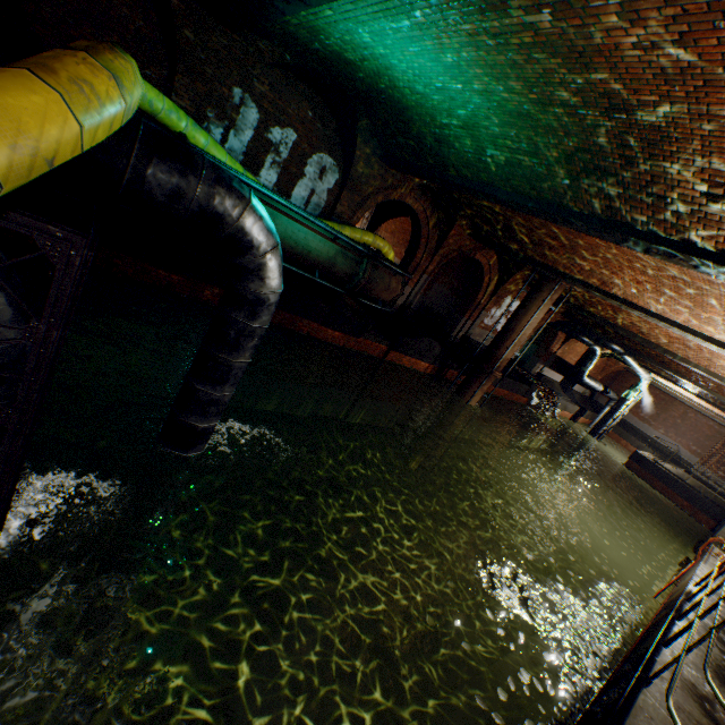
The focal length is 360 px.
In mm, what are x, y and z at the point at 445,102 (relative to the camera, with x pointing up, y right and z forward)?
(4351, 1393, 6066)

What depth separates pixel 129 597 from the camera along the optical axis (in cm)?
666

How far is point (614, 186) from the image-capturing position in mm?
5062

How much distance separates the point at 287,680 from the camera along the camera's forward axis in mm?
6762

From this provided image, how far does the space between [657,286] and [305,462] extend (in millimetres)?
10819

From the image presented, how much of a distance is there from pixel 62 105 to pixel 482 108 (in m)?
5.63

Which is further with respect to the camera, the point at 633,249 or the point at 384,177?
the point at 384,177

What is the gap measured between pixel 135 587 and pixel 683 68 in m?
10.4

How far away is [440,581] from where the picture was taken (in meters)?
11.3

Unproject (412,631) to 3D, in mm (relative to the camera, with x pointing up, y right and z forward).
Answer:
(-6767, 1268, 9117)

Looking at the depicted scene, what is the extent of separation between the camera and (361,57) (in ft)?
20.2

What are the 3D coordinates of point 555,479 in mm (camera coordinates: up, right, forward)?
(-8556, 14095, 26453)

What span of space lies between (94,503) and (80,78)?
8319mm

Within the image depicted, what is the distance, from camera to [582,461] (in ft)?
109

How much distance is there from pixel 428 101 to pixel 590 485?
109 feet

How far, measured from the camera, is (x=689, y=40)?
2738 mm

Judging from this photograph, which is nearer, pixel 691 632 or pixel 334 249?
pixel 691 632

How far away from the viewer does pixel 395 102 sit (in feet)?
23.9

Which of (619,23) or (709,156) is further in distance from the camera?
(709,156)

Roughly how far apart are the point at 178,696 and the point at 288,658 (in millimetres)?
2043

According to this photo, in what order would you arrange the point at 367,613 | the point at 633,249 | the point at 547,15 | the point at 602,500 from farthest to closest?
the point at 602,500, the point at 367,613, the point at 633,249, the point at 547,15

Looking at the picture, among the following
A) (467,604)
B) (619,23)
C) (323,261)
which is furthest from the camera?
(467,604)

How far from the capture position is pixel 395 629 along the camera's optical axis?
891cm
